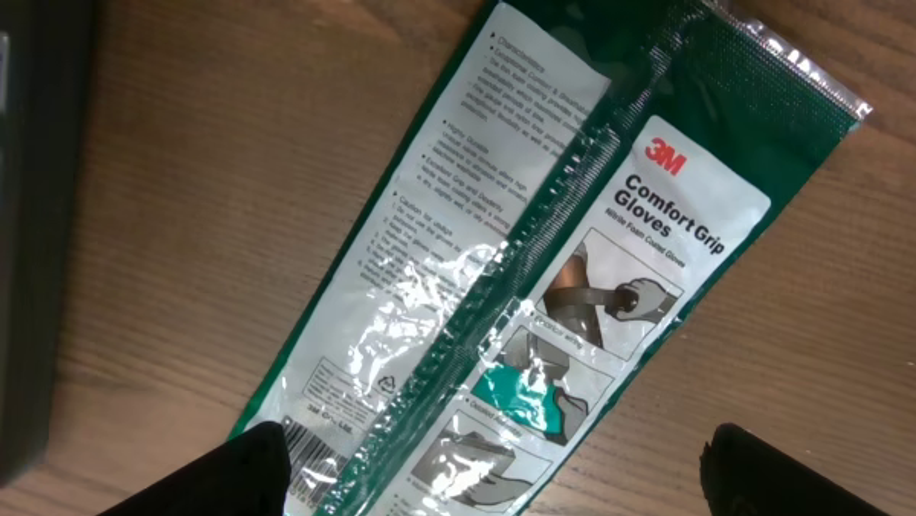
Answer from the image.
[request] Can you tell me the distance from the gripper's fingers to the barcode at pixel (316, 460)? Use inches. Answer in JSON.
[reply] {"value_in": 6.2}
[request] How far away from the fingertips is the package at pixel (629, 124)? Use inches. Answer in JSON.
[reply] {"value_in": 5.2}
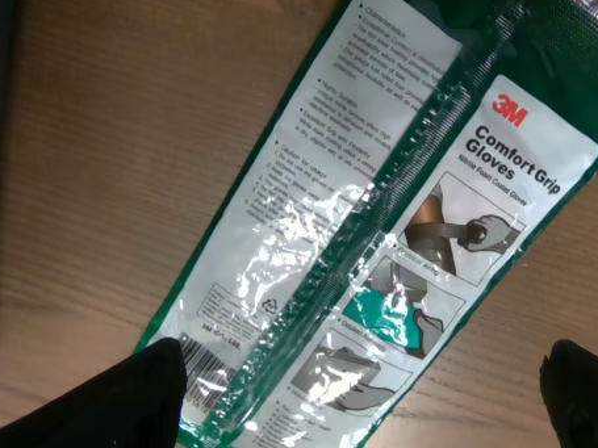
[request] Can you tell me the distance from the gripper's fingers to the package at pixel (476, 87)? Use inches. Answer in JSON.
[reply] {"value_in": 5.5}
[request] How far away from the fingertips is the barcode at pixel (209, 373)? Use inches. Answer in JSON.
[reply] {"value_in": 7.0}
